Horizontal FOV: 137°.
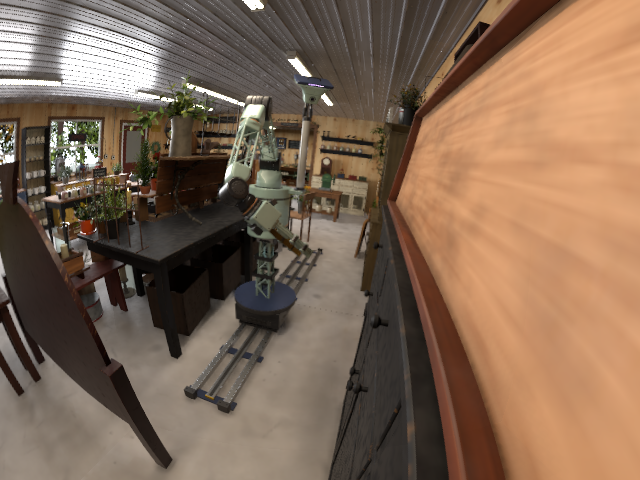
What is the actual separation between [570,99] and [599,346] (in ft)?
0.602

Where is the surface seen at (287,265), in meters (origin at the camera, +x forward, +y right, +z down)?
(3.289, -0.401, 0.315)

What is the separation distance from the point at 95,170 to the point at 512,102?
188.10 inches

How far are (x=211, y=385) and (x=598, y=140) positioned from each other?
5.976 ft

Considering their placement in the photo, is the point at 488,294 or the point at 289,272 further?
the point at 289,272

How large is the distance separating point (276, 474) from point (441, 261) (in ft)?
4.143

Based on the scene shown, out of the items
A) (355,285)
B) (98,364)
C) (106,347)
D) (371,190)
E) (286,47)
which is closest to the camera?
(98,364)

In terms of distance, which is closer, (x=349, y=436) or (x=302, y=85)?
(x=349, y=436)

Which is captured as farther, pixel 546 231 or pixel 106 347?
pixel 106 347

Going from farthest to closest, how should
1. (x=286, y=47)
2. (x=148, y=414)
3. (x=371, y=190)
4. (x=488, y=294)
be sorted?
(x=371, y=190)
(x=286, y=47)
(x=148, y=414)
(x=488, y=294)

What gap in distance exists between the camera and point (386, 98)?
3787 mm

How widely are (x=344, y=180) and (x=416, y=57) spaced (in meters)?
4.507

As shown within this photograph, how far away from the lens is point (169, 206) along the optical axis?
6.219 feet

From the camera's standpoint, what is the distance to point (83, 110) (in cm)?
363.0

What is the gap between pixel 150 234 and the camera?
63.78 inches

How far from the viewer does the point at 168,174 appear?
1766mm

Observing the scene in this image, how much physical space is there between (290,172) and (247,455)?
11.576 meters

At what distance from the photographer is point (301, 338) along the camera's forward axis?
1984 millimetres

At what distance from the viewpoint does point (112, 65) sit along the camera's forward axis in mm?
2044

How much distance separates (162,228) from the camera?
5.808 ft

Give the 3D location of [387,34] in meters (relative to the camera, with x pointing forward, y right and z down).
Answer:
(1.644, 0.534, -1.626)

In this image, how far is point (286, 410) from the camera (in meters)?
1.313

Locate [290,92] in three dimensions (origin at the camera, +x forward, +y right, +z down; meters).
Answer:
(4.139, -0.509, -2.546)
